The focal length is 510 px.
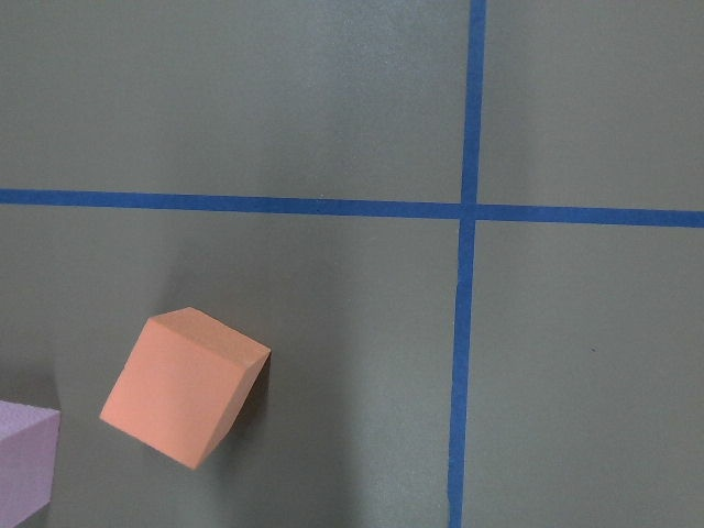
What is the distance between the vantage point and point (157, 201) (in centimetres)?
33.5

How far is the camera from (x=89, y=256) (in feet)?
1.111

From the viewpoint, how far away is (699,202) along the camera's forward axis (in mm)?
314

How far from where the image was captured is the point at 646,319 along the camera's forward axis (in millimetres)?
318

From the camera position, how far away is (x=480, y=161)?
32.1 centimetres

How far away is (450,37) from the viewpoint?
1.051ft

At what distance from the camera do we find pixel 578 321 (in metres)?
0.321

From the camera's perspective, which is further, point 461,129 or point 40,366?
point 40,366

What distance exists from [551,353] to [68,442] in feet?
1.074

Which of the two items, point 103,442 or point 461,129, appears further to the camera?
point 103,442

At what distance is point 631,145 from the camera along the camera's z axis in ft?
1.035

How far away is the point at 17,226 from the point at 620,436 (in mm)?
419

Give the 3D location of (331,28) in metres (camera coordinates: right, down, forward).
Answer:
(-0.013, -0.150, 0.325)

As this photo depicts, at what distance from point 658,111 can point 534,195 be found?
9.1 centimetres

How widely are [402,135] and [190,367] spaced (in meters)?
0.189

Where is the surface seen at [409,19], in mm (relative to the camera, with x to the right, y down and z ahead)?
(36, -154, 322)

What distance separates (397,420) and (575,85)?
0.241m

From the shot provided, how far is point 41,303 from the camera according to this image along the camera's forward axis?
0.342 meters

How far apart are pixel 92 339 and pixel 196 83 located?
18.4cm

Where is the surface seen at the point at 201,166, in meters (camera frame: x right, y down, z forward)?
(-0.099, -0.063, 0.333)
